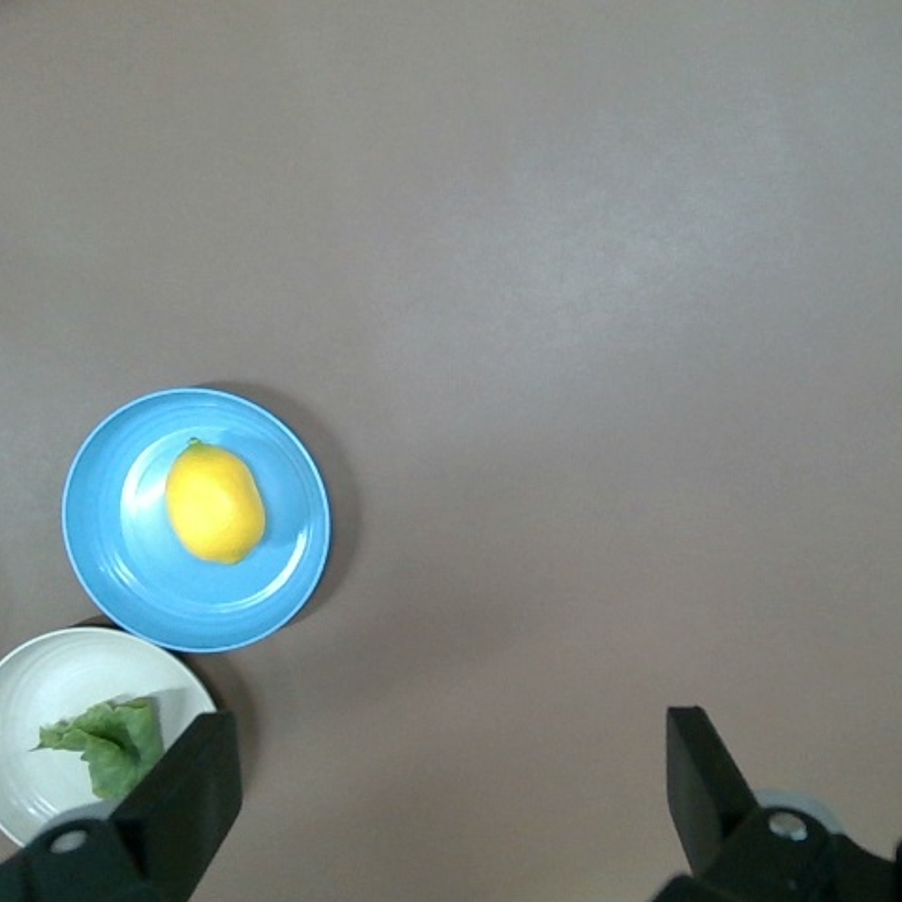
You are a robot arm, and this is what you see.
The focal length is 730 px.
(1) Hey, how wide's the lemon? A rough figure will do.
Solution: Measured across, the lemon comes to 79 mm.
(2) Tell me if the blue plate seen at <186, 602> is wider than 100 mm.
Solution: yes
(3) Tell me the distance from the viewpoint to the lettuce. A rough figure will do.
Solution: From where the picture was taken, the lettuce is about 560 mm away.
